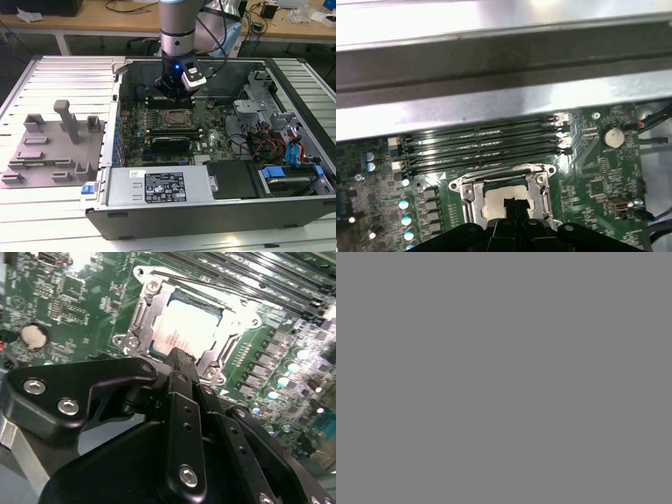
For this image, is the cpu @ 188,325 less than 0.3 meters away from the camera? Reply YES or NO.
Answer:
YES
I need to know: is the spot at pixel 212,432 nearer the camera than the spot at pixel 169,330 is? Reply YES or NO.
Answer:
YES
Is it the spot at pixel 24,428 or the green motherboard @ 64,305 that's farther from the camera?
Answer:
green motherboard @ 64,305
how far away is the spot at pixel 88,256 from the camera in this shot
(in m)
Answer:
0.168
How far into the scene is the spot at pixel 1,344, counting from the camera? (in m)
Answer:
0.184
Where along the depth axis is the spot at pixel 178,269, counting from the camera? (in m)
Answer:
0.168
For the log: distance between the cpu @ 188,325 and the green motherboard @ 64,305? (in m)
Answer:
0.101
